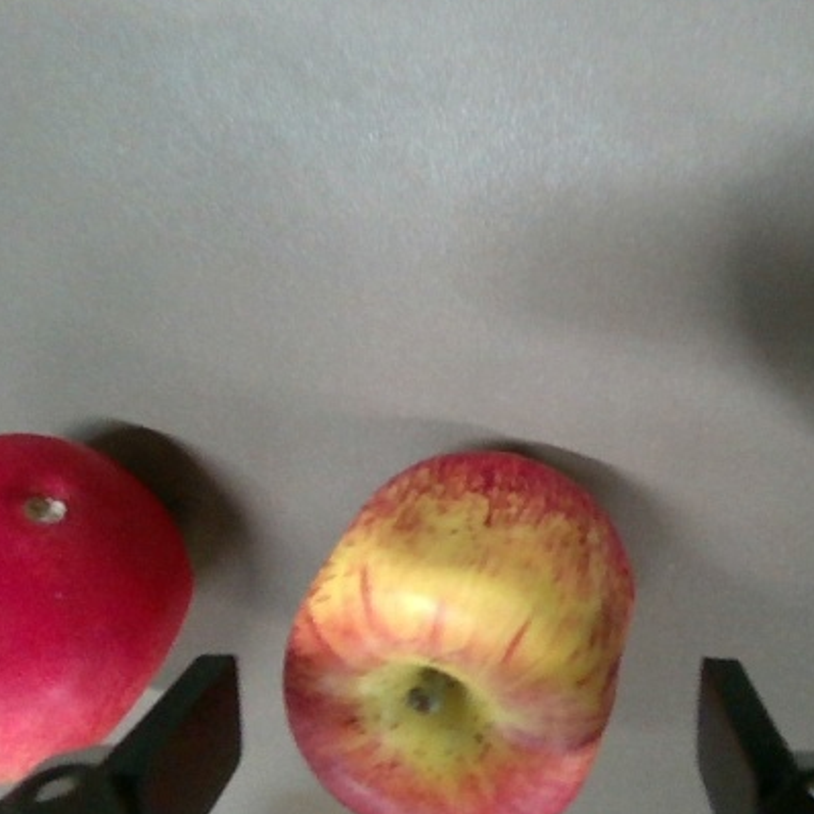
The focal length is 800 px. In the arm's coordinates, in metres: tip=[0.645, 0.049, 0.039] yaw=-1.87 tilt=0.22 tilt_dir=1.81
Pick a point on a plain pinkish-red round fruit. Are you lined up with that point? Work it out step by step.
Plain pinkish-red round fruit: pixel (5, 602)
Going straight down, the gripper lands at: (468, 703)
Offset right in the picture ≈ -0.092 m
Offset up in the picture ≈ 0.024 m
Picture right, in the arm's axes = (cos(yaw), sin(yaw)) = (cos(-1.87), sin(-1.87)) = (-0.295, -0.956)
Picture up, in the arm's axes = (-sin(yaw), cos(yaw)) = (0.956, -0.295)
Move = offset right * picture right + offset up * picture up = -0.092 * (-0.295, -0.956) + 0.024 * (0.956, -0.295) = (0.050, 0.081) m
New position = tip + move = (0.645, 0.049) + (0.050, 0.081) = (0.695, 0.130) m
Length of the move = sqrt(0.050^2 + 0.081^2) = 0.095 m
Lined up (within 0.02 m)? 0.095 >= 0.02, so no
